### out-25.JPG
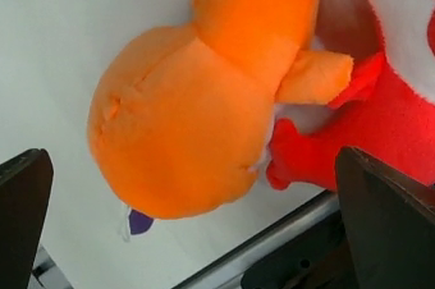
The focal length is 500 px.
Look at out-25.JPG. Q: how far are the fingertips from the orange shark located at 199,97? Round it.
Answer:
4 inches
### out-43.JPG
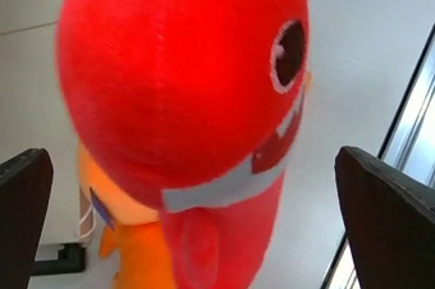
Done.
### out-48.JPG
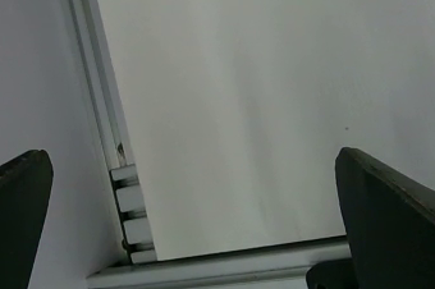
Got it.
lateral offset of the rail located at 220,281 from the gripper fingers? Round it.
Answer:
right 1 inch
